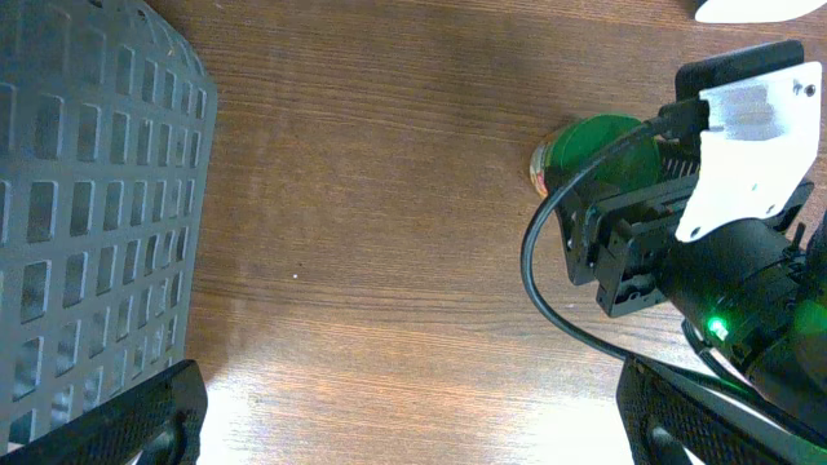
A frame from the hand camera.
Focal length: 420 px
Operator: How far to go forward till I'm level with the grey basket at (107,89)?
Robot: The grey basket: 15.2 cm.
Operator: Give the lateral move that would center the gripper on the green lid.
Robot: Roughly 12.7 cm right.
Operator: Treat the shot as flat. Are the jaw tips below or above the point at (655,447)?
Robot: In the shot, the jaw tips are above the point at (655,447).
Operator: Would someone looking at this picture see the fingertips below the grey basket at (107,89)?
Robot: Yes.
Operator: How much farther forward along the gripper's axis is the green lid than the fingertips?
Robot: I'd say 16.7 cm.
